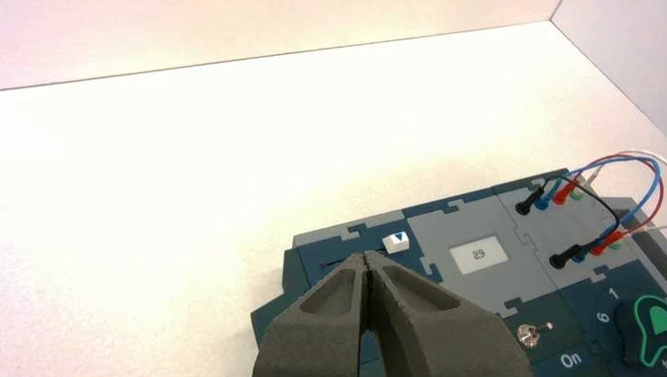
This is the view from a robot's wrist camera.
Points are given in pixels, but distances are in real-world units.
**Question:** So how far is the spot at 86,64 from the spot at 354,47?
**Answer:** About 36.5 cm, straight-line.

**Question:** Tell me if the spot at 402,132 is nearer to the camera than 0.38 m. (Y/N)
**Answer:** N

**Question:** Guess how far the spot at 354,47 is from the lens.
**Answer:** Its depth is about 61.2 cm.

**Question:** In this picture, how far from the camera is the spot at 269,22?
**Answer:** 52.8 cm or so.

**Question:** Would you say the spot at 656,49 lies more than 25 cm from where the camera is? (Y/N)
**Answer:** Y

